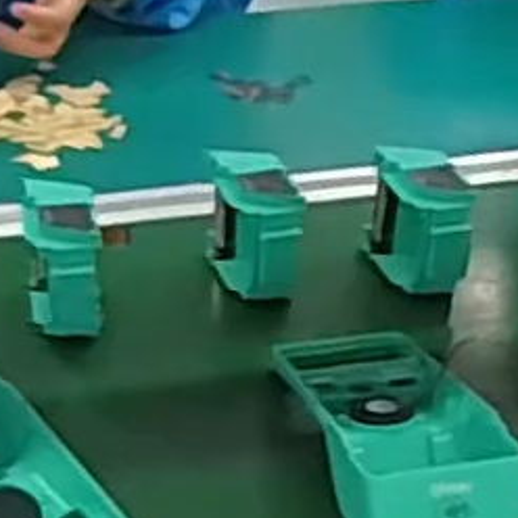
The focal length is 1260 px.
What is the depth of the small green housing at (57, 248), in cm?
73.3
